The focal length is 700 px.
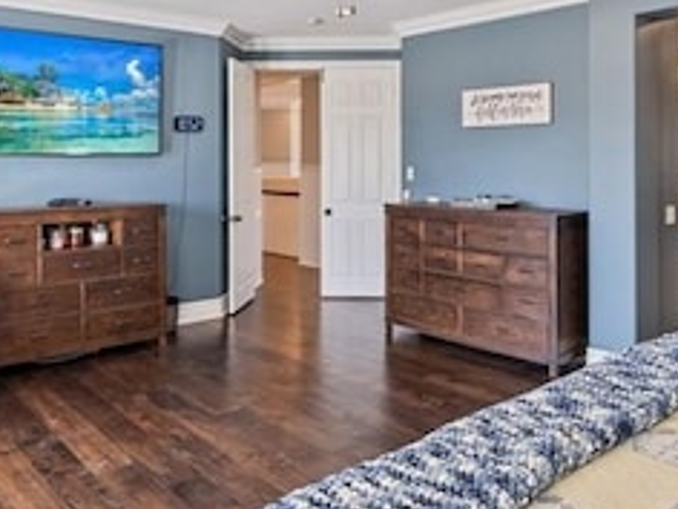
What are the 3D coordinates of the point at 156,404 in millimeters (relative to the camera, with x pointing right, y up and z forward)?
(-972, -759, 4017)

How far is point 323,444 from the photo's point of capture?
11.3 ft

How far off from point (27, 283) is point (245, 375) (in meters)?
1.47

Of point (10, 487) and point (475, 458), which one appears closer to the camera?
point (475, 458)

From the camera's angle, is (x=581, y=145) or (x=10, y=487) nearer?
(x=10, y=487)

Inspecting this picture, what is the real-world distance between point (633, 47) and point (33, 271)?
155 inches

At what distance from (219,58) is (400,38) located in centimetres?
158

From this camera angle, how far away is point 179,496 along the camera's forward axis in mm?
2992

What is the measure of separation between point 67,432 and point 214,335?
74.6 inches

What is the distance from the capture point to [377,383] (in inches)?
170

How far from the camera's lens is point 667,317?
4654 millimetres

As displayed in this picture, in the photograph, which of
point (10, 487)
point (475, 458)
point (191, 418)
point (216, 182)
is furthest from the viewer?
point (216, 182)

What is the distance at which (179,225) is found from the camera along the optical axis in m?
5.69

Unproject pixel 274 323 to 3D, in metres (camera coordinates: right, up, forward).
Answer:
(-0.50, -0.50, 5.85)

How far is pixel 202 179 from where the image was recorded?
5.77 meters

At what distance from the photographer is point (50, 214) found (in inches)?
179

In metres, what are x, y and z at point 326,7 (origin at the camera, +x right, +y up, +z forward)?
(-0.09, 1.88, 4.99)

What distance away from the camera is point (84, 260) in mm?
4712

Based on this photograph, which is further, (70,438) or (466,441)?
(70,438)

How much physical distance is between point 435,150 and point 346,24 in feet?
4.38

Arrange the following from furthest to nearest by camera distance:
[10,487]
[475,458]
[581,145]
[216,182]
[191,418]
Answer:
1. [216,182]
2. [581,145]
3. [191,418]
4. [10,487]
5. [475,458]

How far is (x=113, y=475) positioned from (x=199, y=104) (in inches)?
129

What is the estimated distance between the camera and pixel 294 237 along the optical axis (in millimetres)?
9332
